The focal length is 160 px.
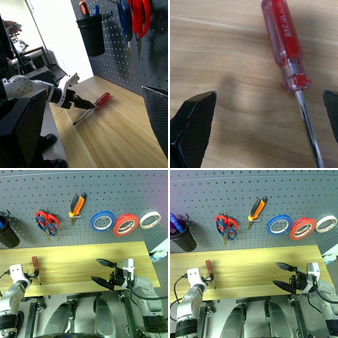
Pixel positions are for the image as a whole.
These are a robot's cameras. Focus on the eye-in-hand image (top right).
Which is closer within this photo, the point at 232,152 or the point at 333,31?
the point at 232,152

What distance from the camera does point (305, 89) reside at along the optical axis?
0.431 feet

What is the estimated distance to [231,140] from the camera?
11.8 centimetres

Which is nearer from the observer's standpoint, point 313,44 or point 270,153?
point 270,153

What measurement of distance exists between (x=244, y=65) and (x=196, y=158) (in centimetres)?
8.6

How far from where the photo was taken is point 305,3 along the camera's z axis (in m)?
0.162

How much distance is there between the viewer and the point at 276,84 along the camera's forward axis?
13.2cm

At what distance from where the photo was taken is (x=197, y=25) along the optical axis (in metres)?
0.154

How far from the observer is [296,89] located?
0.385 feet

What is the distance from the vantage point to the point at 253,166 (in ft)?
0.368

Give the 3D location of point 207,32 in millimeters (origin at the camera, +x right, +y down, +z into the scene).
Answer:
(-45, -50, 150)

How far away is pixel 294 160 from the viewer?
0.112 metres

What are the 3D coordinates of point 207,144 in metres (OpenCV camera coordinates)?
(-0.025, 0.033, 0.084)

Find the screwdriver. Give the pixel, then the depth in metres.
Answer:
[286,46], 0.125 metres

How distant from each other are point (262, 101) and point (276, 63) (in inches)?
1.36

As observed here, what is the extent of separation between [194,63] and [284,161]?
4.33 inches

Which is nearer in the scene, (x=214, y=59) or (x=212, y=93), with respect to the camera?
(x=212, y=93)

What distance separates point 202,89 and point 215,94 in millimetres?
35
